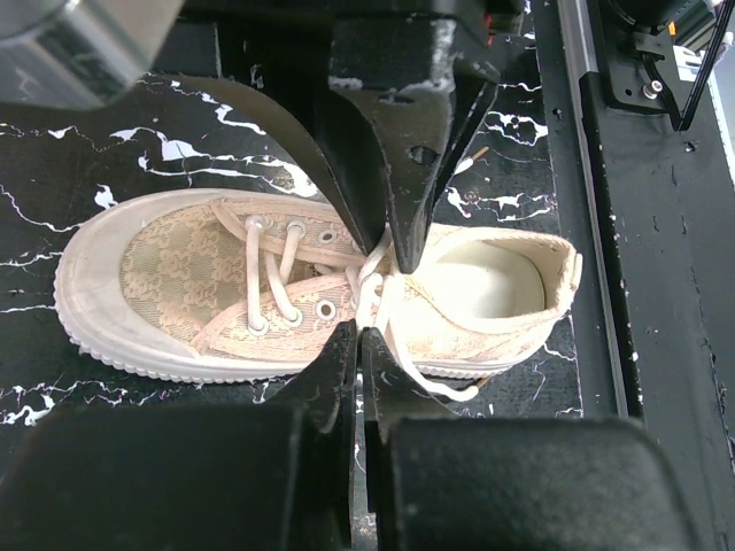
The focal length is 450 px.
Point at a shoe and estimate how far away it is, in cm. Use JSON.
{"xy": [192, 286], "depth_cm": 20.9}
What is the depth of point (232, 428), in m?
0.03
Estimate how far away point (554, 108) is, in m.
0.35
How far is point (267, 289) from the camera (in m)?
0.20
